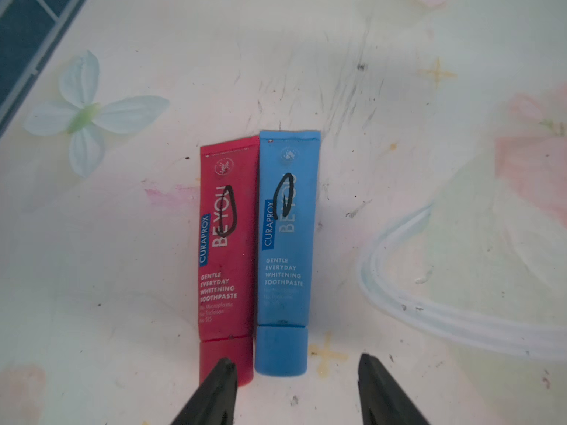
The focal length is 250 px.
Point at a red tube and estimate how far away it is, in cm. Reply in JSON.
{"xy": [229, 160], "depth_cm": 17.8}
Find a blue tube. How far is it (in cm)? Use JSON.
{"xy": [288, 149], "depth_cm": 17.2}
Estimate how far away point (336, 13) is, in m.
0.227
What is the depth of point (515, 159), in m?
0.182
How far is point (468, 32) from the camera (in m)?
0.217
